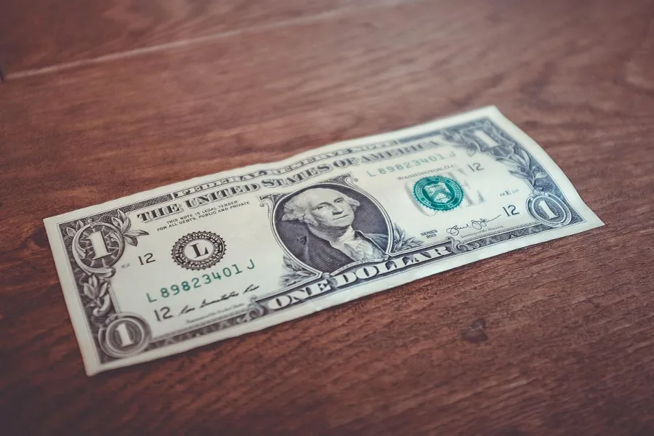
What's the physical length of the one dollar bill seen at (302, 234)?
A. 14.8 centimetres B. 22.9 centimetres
A. 14.8 centimetres

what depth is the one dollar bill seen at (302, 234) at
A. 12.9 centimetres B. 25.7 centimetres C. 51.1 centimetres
B. 25.7 centimetres

